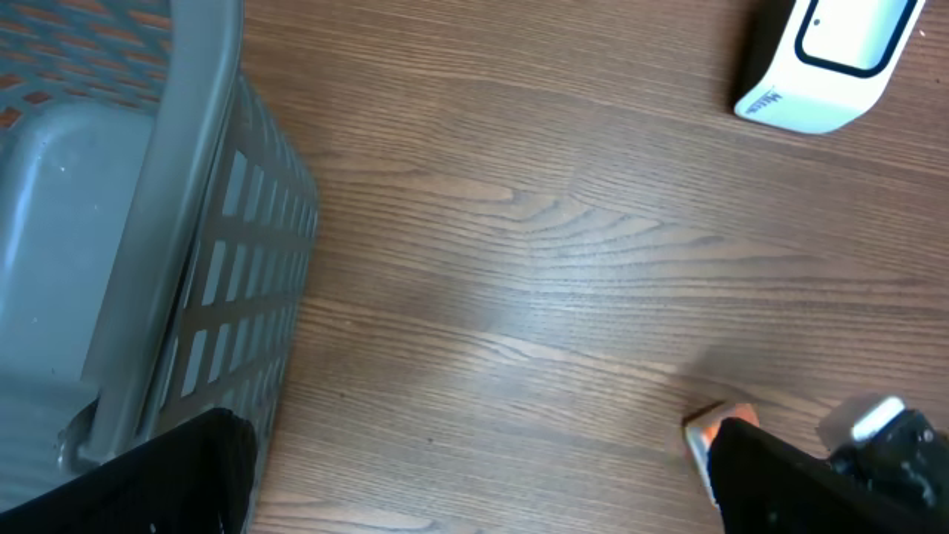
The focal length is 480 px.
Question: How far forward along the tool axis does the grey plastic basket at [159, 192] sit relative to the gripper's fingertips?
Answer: Only counting the approach direction, the grey plastic basket at [159, 192] is forward of the fingertip plane by 4.1 centimeters.

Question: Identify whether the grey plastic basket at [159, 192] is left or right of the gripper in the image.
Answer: The grey plastic basket at [159, 192] is positioned to the gripper's left.

